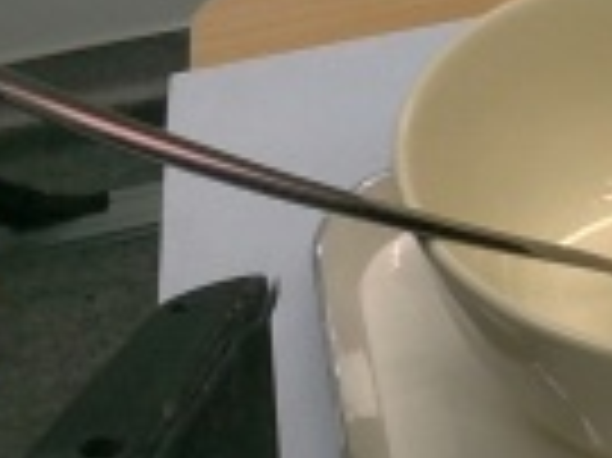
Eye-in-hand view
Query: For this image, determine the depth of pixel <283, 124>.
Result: Its depth is about 320 millimeters.
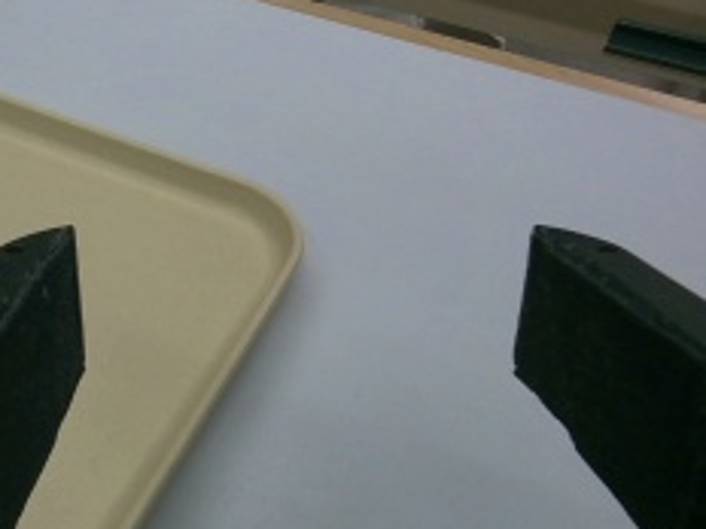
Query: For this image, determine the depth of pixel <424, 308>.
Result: Its depth is about 218 millimeters.
